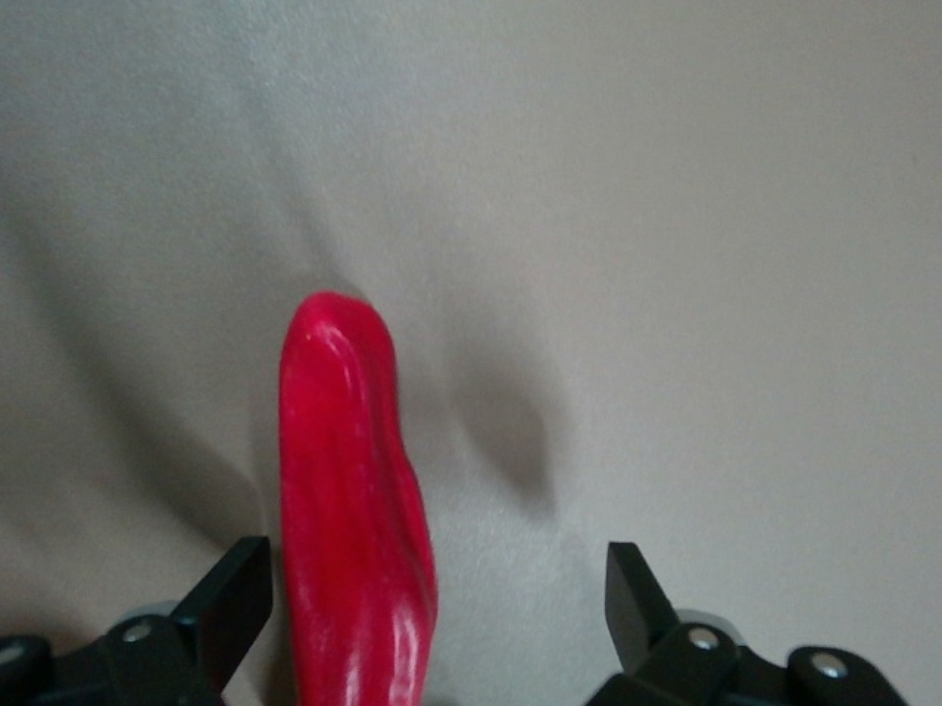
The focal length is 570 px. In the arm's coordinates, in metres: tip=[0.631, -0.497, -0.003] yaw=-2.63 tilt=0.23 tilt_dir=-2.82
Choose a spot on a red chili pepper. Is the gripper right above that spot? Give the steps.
Red chili pepper: pixel (355, 530)
Where the gripper would land: (439, 574)
Gap right in the image ≈ -0.023 m
Gap up in the image ≈ 0.028 m
Image right, in the arm's axes = (cos(yaw), sin(yaw)) = (cos(-2.63), sin(-2.63)) = (-0.872, -0.490)
Image up, in the arm's axes = (-sin(yaw), cos(yaw)) = (0.490, -0.872)
Move = gap right × image right + gap up × image up = -0.023 × (-0.872, -0.490) + 0.028 × (0.490, -0.872) = (0.034, -0.013) m
Target = tip + move = (0.631, -0.497) + (0.034, -0.013) = (0.665, -0.510) m
Distance to move = √(0.034² + (-0.013)²) = 0.036 m
Lined up (within 0.02 m)? 0.036 ≥ 0.02, so no
